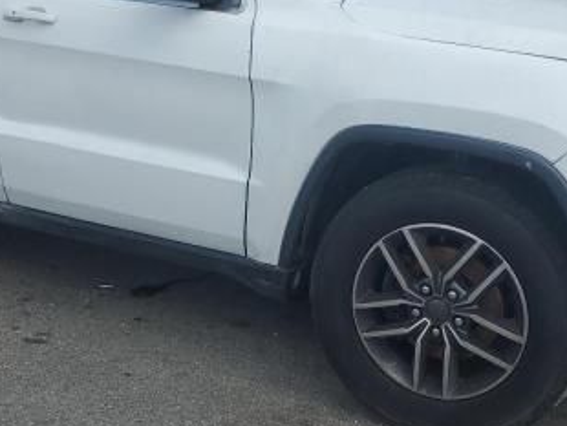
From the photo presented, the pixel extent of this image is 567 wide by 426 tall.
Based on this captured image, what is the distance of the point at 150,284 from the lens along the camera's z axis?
486 cm

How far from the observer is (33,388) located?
379cm

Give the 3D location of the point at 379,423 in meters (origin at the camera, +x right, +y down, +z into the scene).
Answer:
(0.32, 0.69, 3.52)

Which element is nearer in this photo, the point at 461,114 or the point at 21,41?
the point at 461,114

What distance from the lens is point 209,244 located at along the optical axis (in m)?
3.71

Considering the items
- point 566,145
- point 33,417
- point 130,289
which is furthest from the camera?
point 130,289

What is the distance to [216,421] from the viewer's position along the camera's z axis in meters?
3.56

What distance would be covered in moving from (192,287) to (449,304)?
1.81 meters

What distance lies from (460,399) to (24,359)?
5.58 ft

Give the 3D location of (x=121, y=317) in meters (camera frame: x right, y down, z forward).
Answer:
(-0.68, 0.44, 4.46)

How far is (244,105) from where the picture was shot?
3.49 meters

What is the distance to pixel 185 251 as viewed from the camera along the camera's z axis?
379 centimetres

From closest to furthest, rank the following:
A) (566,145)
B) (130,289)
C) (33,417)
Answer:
(566,145) < (33,417) < (130,289)

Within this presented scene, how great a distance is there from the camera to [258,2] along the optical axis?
3.48 metres

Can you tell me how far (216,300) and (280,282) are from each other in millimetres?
1120

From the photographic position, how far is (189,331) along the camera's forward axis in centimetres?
431

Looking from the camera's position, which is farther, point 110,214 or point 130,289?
point 130,289

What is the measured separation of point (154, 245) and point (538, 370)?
1.47 metres

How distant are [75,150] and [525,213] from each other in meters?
1.71

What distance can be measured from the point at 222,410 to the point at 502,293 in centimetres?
106

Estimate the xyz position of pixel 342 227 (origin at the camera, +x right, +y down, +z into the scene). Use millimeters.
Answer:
(189, 46, 3361)

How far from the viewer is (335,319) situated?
344 centimetres

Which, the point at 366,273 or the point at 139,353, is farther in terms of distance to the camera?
the point at 139,353
